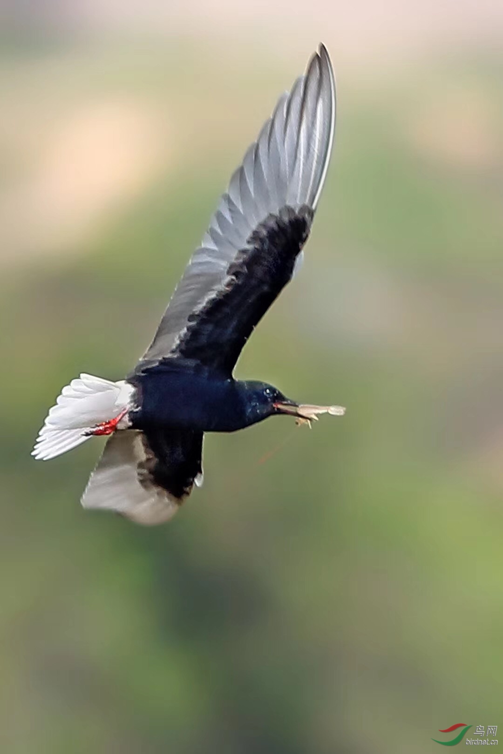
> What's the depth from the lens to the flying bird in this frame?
0.958m
